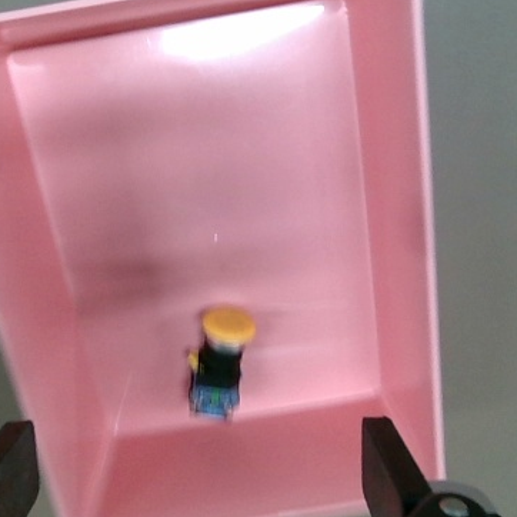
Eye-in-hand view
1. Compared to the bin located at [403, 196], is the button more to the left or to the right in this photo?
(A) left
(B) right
A
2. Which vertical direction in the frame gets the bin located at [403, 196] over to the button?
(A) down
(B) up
A
